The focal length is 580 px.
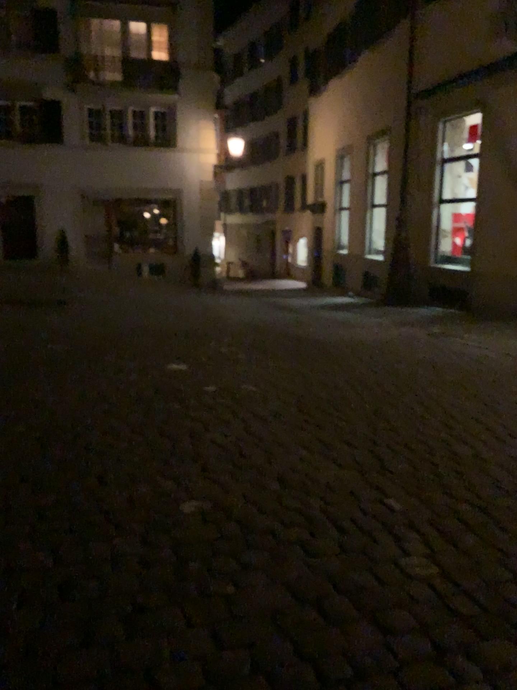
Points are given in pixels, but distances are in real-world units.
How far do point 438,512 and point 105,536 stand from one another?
5.24 feet

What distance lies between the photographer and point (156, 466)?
3279mm

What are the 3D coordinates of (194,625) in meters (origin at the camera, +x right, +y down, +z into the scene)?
(-0.22, 0.99, 1.98)

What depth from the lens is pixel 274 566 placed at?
2.34 metres

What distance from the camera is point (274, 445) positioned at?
3.69 m

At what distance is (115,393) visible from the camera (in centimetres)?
466

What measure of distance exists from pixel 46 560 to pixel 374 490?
1.65 metres

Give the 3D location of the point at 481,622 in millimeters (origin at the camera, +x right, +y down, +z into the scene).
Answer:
(792, 1004, 2039)

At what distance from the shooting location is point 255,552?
2432 mm

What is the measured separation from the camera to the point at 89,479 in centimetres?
306

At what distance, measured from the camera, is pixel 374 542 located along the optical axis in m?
2.56

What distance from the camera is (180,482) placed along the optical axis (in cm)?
308

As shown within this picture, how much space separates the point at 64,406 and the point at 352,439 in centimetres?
211

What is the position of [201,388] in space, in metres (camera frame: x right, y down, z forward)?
(-0.47, 0.43, 4.91)

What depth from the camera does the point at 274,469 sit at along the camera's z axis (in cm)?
331
